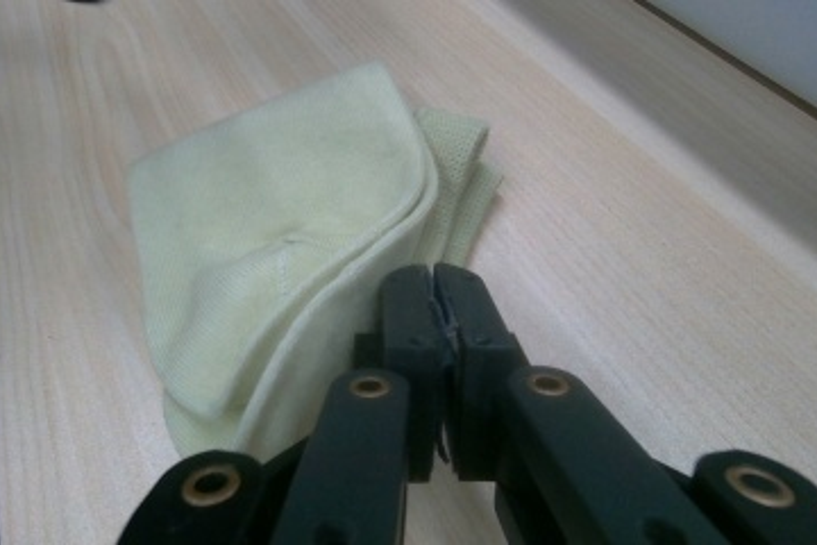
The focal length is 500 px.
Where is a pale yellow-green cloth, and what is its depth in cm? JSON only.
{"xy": [327, 189], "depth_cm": 11.7}
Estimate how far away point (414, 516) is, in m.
0.102
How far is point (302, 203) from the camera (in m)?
0.118
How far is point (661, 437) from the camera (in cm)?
10.3
